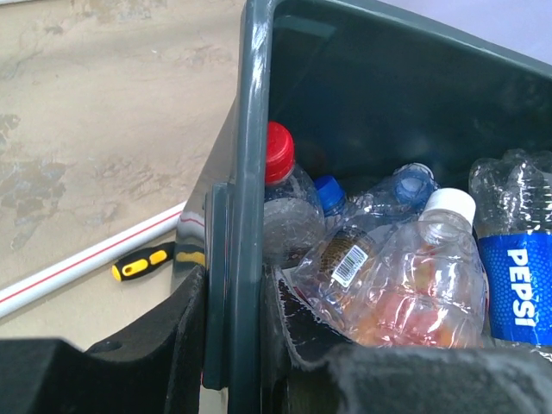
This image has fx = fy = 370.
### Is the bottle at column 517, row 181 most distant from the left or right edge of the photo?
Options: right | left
left

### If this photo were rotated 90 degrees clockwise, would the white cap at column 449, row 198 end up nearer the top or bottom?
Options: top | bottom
bottom

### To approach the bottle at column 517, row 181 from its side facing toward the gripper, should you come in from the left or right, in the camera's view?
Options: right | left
left

